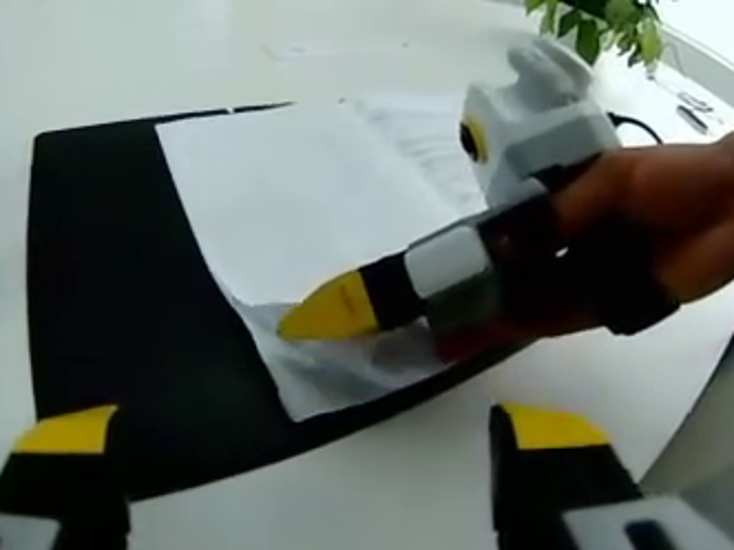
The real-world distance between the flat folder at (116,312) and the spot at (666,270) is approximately 274 mm.
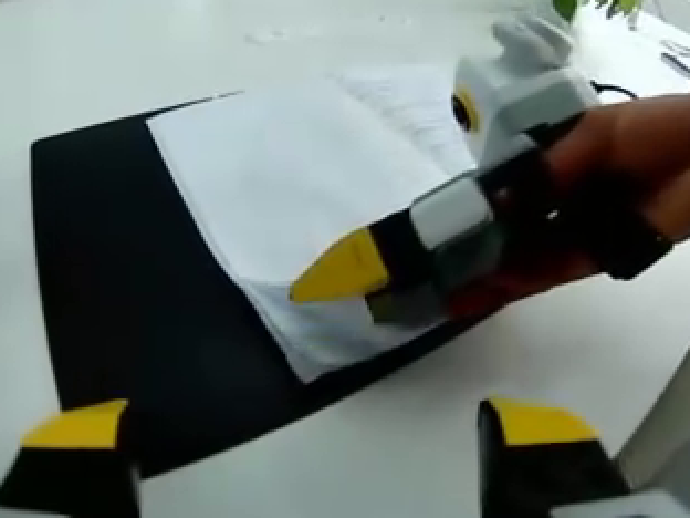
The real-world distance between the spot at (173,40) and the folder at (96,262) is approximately 412 mm.
